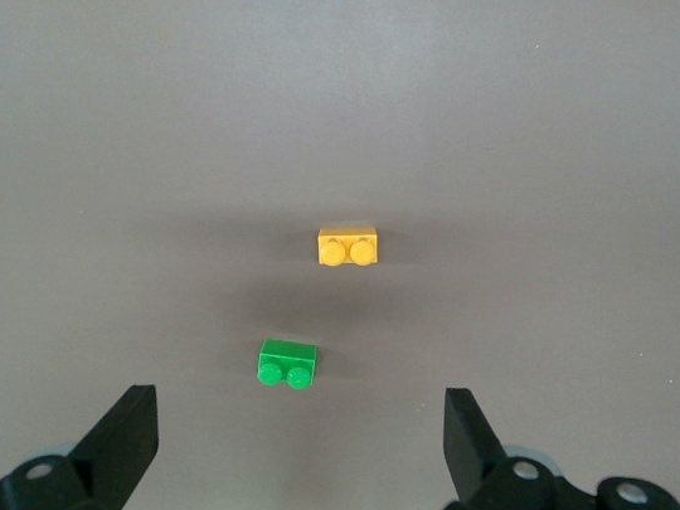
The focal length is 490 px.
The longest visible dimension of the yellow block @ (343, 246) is 6.1 centimeters.
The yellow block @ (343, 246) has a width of 3.6 centimeters.
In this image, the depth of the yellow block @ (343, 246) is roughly 51.5 centimeters.
